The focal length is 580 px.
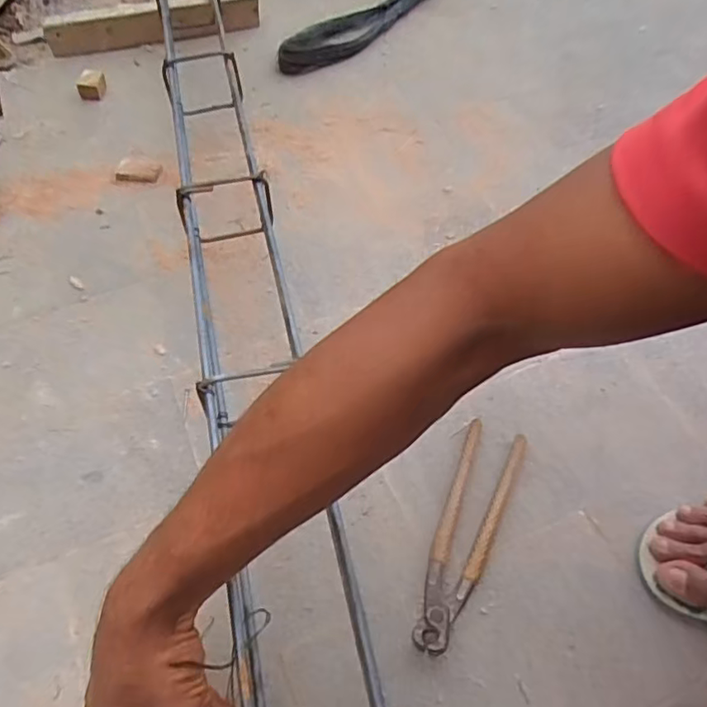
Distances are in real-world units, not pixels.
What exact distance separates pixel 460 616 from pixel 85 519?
350 mm

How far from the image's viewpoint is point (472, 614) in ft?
1.625

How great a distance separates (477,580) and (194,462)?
0.940 feet

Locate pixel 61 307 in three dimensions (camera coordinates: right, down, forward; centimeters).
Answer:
(-35.0, -5.5, 68.8)

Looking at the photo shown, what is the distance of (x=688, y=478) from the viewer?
1.871ft

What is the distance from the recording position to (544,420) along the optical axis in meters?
0.599

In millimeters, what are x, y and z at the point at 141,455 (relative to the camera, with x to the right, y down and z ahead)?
(-213, 102, 579)

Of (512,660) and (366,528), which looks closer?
(512,660)

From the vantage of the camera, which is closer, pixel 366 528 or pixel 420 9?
pixel 366 528

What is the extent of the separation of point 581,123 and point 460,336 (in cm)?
77.0

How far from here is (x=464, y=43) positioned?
1.005 m

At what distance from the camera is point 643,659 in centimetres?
47.9

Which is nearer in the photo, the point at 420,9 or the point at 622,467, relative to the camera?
the point at 622,467

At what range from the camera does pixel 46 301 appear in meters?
0.693

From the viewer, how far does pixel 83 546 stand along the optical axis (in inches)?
20.77

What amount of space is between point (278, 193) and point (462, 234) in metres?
0.252

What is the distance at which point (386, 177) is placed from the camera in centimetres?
82.4

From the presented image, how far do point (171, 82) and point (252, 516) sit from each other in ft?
2.189

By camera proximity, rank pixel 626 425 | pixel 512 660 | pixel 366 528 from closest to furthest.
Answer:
pixel 512 660 → pixel 366 528 → pixel 626 425

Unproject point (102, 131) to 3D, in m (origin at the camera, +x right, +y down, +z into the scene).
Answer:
(-0.387, -0.342, 0.884)

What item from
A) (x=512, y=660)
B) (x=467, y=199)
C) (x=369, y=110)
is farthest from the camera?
(x=369, y=110)

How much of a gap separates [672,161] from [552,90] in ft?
2.862

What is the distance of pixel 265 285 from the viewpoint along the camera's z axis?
0.705 m
